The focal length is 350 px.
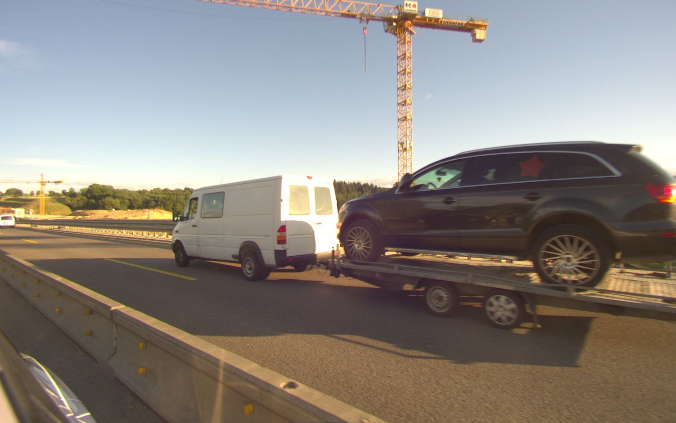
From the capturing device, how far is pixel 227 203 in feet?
28.0

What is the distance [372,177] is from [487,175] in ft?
9.97

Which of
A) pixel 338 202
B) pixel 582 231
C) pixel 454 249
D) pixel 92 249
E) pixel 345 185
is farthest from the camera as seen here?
pixel 92 249

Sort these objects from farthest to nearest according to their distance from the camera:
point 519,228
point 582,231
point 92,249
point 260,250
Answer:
point 92,249 → point 260,250 → point 519,228 → point 582,231

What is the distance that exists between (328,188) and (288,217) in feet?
3.65

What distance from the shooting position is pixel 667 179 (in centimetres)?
348

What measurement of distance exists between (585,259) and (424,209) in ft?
6.59

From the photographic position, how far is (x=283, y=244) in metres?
7.00

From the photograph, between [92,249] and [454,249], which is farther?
[92,249]

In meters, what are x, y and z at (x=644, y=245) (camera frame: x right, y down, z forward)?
(3.14, 0.34, 3.54)

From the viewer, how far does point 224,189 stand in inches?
344

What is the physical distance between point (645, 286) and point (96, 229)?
120ft

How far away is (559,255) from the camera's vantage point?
12.7 ft

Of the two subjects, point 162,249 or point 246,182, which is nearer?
point 246,182

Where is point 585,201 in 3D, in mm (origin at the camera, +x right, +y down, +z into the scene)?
(2795, -91, 3879)

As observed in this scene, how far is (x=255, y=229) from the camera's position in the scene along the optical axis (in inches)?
303

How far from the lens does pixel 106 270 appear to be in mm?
9608

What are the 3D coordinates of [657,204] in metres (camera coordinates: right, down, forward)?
(3.20, -0.06, 3.46)

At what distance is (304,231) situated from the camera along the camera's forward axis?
6.72 meters

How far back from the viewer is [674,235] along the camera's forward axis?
3.47 metres

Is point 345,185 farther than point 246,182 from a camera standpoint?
No

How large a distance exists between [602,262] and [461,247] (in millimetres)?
1604

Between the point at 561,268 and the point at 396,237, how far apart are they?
246cm
